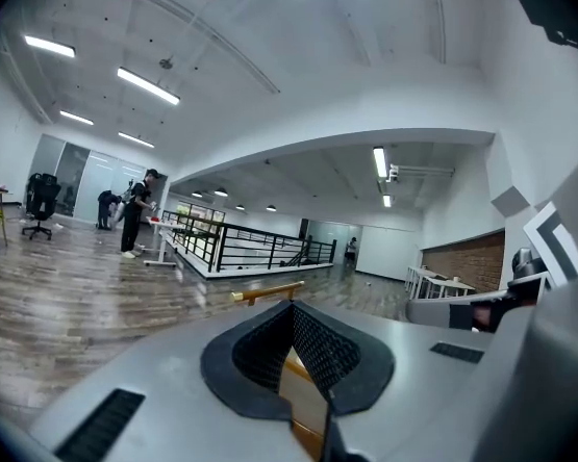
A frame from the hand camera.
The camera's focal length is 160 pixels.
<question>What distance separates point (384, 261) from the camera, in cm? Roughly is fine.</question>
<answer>Point (384, 261) has a depth from the camera of 528 cm.</answer>
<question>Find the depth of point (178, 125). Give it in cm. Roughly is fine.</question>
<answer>Measured from the camera, point (178, 125) is 363 cm away.</answer>
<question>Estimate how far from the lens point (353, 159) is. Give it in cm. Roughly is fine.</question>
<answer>Point (353, 159) has a depth from the camera of 377 cm.</answer>
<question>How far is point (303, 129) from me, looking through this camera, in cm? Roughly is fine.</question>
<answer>In this image, the depth of point (303, 129) is roughly 175 cm.</answer>
